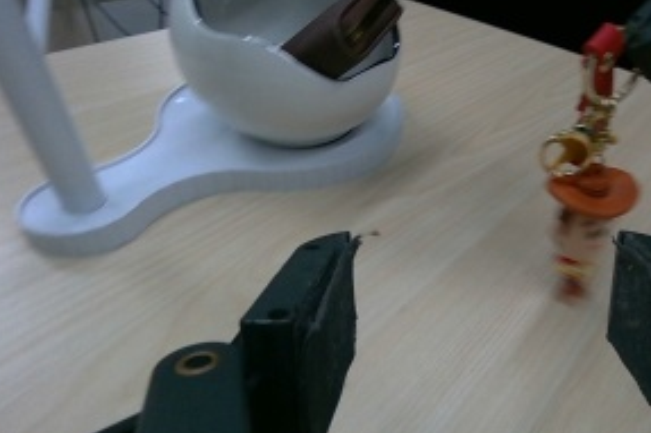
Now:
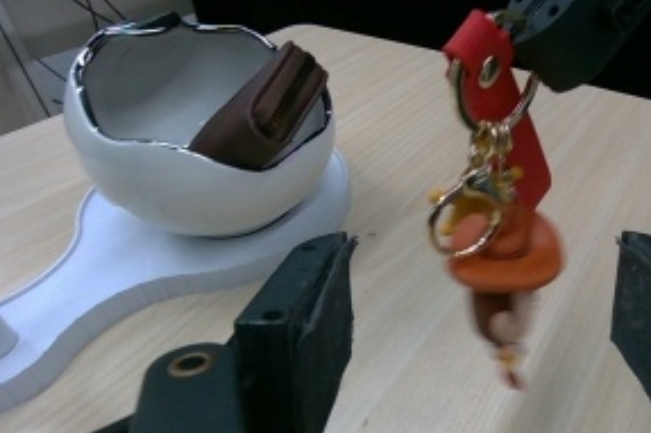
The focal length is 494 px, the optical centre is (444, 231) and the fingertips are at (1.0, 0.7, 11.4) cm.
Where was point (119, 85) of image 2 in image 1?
out of view
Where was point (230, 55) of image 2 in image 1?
out of view
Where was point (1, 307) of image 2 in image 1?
[99, 171]
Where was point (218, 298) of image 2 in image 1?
[277, 197]
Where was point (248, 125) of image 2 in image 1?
[333, 34]
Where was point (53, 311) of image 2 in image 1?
[137, 183]
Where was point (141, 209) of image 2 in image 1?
[222, 106]
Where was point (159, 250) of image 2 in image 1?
[231, 148]
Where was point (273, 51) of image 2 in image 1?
out of view
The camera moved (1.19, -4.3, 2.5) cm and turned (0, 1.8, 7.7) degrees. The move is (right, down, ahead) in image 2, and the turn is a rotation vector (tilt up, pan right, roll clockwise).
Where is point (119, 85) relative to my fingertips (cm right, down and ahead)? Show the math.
Match in image 1: out of view, so can't triangulate
Depth ≈ 26.6 cm
Right of the camera ≈ -17.7 cm
Down from the camera ≈ -8.0 cm
From the fingertips = (right, down, depth) - fingertips = (-17.7, -8.0, 26.6) - (1.0, 0.7, 11.4) = (-18.7, -8.7, 15.2) cm
Between the fingers? no
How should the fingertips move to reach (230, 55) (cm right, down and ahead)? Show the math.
Match in image 1: out of view, so can't triangulate
Depth ≈ 30.7 cm
Right of the camera ≈ -13.4 cm
Down from the camera ≈ -11.1 cm
From the fingertips = (right, down, depth) - fingertips = (-13.4, -11.1, 30.7) - (1.0, 0.7, 11.4) = (-14.4, -11.8, 19.3) cm
Between the fingers? no
